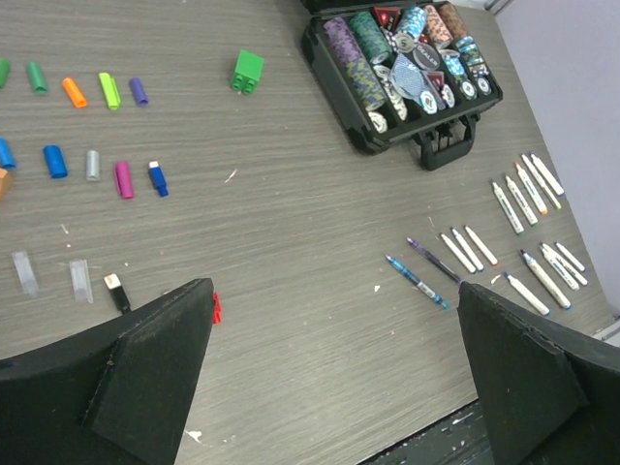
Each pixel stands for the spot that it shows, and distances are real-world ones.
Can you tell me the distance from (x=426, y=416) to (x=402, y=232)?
25.5 centimetres

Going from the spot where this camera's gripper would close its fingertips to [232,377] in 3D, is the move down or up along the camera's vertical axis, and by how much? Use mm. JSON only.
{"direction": "down", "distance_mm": 139}

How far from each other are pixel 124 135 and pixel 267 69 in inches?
8.72

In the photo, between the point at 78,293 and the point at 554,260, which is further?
the point at 554,260

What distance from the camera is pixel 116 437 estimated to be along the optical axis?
0.09 meters

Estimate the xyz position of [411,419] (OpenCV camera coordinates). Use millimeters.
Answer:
(131, 243, 530)

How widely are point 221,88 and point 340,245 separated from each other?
260mm

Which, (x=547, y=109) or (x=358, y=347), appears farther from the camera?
(x=547, y=109)

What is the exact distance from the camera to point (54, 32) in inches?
19.45

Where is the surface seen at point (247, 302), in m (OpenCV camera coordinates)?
(-0.071, 0.081, 0.491)

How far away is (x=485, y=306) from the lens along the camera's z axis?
0.12 metres

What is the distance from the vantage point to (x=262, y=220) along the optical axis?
0.53 m

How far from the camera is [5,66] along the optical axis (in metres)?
0.46

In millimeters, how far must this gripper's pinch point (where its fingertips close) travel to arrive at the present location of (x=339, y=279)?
402

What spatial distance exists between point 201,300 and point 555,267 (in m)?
0.77

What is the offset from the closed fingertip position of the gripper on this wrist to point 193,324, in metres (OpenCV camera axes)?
(-0.044, 0.009, -0.020)

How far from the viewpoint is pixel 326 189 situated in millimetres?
581

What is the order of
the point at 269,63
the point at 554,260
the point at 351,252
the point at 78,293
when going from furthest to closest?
the point at 554,260, the point at 269,63, the point at 351,252, the point at 78,293

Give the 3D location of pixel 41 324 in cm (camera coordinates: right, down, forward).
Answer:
(-25.0, 8.6, 40.7)

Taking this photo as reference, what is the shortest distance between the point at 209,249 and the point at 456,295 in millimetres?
370

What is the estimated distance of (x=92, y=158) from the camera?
1.514ft

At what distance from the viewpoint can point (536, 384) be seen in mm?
84

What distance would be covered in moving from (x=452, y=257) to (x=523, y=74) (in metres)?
0.51

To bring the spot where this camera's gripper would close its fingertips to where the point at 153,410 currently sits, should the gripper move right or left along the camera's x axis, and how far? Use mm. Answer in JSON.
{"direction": "left", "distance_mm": 47}

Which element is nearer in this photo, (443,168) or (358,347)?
(358,347)

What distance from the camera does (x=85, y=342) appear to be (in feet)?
0.29

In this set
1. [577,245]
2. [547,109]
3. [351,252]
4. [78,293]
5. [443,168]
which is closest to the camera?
[78,293]
